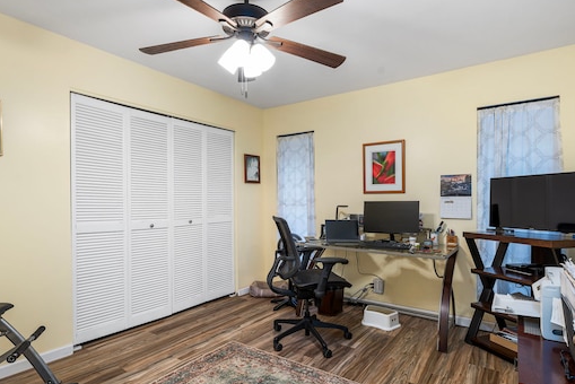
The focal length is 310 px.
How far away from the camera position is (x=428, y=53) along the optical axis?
286 centimetres

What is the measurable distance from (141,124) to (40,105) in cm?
84

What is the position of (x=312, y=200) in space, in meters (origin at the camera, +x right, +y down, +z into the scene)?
(0.32, 0.12, 4.10)

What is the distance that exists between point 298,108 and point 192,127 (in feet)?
4.73

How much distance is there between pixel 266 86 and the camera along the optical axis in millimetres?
3663

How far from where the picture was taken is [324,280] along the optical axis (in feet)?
8.43

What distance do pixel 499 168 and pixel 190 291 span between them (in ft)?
11.3

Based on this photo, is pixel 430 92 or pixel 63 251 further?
pixel 430 92

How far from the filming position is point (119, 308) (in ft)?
9.47

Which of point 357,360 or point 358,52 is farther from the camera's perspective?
point 358,52

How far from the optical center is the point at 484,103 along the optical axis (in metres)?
3.05

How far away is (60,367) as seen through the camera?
7.55ft

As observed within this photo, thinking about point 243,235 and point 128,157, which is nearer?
point 128,157

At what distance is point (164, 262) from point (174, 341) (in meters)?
0.87

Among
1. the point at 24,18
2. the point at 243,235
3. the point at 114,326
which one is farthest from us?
the point at 243,235

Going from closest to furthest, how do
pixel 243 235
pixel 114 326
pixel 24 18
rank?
pixel 24 18
pixel 114 326
pixel 243 235

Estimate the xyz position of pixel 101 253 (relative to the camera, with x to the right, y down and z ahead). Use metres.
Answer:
(-1.68, 0.56, 2.78)

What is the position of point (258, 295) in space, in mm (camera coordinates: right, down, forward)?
(-388, 1364, 4020)

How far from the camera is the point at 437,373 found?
2.19 metres

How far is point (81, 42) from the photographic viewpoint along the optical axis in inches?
106

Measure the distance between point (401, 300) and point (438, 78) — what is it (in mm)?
2407

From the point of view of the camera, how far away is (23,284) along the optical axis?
230 cm

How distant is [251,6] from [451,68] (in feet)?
7.37
